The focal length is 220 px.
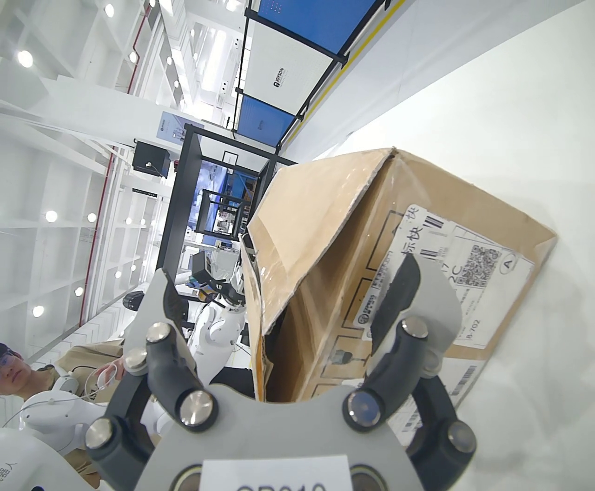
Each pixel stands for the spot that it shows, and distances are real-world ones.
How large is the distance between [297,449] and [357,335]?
0.323ft

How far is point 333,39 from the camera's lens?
2.195 m

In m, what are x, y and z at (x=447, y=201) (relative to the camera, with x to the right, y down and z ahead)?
(0.094, -0.028, 0.130)

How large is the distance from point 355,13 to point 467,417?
2959 millimetres

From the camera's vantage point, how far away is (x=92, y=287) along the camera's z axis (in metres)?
5.101

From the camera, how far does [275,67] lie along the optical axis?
2.711m

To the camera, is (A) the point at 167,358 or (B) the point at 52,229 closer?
(A) the point at 167,358

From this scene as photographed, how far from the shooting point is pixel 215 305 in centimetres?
54.7

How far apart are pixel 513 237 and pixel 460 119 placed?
0.591 ft

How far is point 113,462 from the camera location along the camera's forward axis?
0.061 m

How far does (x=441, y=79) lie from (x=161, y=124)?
4046mm

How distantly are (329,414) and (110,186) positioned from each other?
21.125ft

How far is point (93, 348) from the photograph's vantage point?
0.831 meters

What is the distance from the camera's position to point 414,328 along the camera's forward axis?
0.072 metres

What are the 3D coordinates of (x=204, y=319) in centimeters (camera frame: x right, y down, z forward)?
(-21.0, 17.9, 55.2)

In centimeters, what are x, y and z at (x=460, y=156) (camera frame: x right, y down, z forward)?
(19.3, -10.3, 24.0)

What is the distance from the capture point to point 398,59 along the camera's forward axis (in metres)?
1.527

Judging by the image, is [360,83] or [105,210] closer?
[360,83]

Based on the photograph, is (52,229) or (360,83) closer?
(360,83)

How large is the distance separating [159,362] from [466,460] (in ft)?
0.323

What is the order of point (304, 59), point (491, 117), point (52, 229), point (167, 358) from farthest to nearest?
1. point (52, 229)
2. point (304, 59)
3. point (491, 117)
4. point (167, 358)

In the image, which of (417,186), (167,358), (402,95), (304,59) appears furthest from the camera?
(304,59)

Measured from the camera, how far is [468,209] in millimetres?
134
